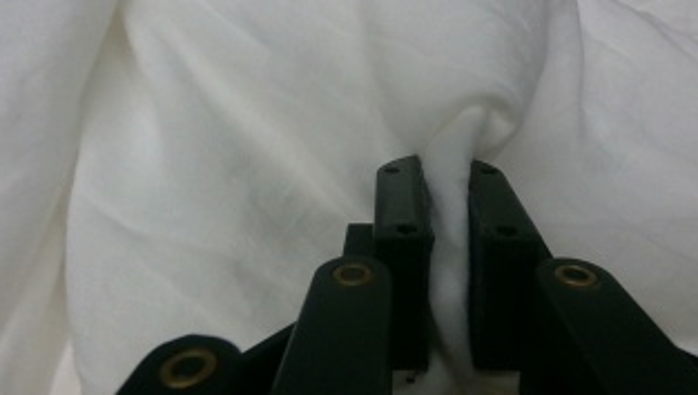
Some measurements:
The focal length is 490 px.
depth reading for the crumpled white cloth at (284, 79): 159 millimetres.
the spot at (469, 342) distance from viewpoint: 81 millimetres.
the spot at (25, 25) or the spot at (654, 284) in front: The spot at (654, 284).
depth to the spot at (70, 168): 153 millimetres.
range to the spot at (683, 246): 125 millimetres.
closer to camera (the spot at (563, 5) vs the spot at (201, 302)): The spot at (201, 302).
spatial distance the spot at (201, 302) to the crumpled white cloth at (284, 79): 77 millimetres.
